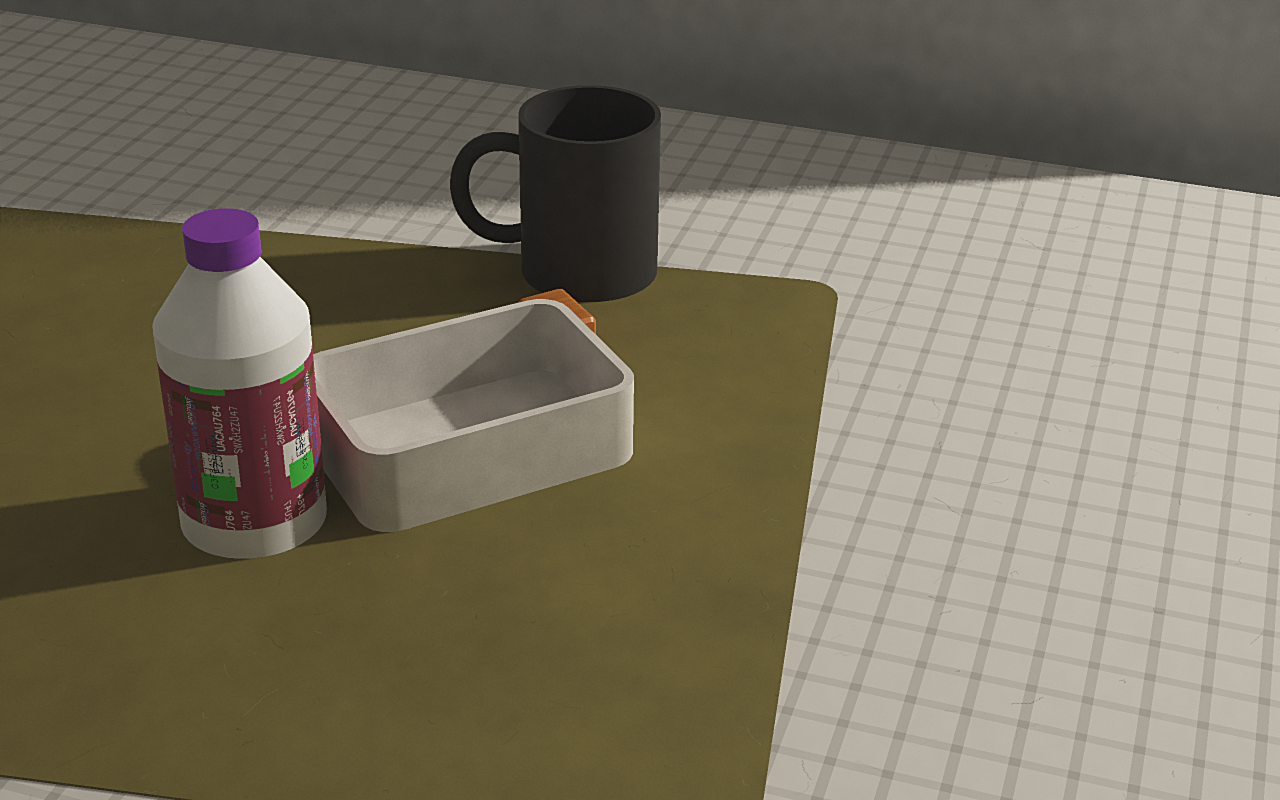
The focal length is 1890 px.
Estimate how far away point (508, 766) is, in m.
0.70
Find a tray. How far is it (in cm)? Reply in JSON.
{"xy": [464, 393], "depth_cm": 91.5}
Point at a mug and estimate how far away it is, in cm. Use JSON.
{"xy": [578, 191], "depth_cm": 96.3}
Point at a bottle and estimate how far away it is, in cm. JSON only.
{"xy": [239, 395], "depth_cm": 76.4}
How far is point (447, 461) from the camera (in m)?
0.82
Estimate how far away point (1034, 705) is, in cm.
73.8
